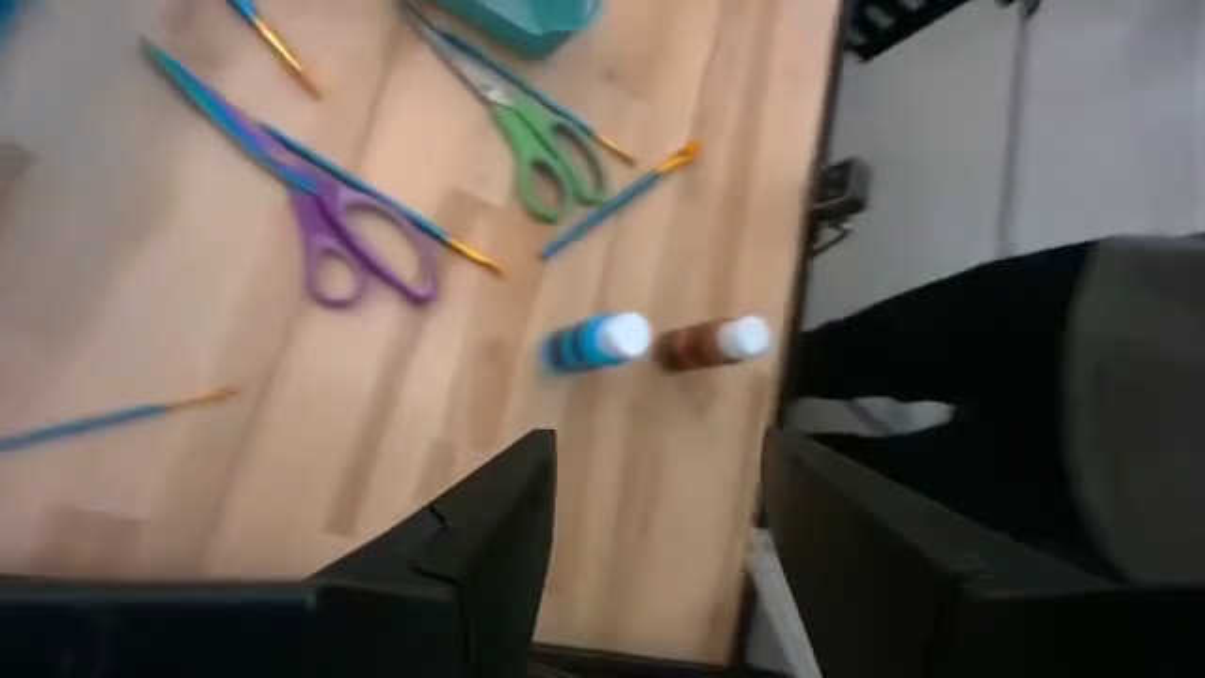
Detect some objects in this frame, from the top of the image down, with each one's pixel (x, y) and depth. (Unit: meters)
green scissors: [545, 144]; 0.451 m
blue paintbrush: [688, 153]; 0.518 m
purple scissors: [322, 204]; 0.374 m
blue paint bottle: [601, 341]; 0.369 m
brown paint bottle: [722, 341]; 0.409 m
blue paintbrush: [17, 441]; 0.300 m

